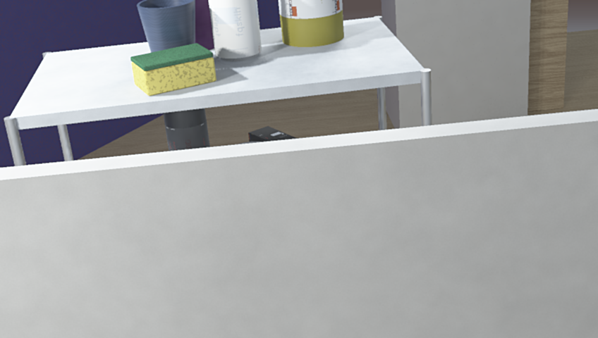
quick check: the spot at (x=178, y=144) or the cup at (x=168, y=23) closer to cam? the cup at (x=168, y=23)
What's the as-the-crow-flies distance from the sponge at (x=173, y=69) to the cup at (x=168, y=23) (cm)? 8.3 cm
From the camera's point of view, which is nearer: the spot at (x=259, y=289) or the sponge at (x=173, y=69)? the spot at (x=259, y=289)
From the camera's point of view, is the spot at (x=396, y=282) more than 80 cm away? no
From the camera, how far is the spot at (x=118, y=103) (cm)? 101.2 cm
